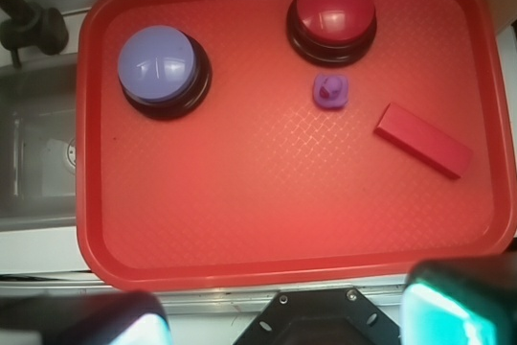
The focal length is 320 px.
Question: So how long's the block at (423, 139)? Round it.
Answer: Approximately 4 inches.

